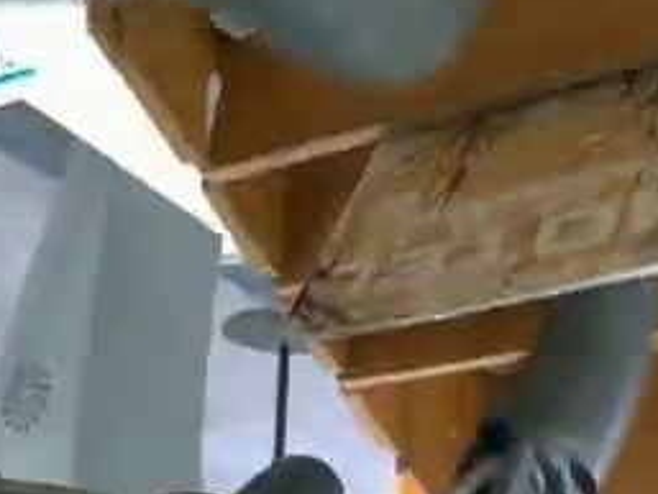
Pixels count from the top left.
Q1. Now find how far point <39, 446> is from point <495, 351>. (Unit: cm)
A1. 118.3 centimetres

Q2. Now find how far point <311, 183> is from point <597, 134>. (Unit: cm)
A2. 6.7 centimetres

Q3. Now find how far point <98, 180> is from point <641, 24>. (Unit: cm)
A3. 128.6 centimetres

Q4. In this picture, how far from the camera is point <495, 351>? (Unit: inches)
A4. 7.5 inches

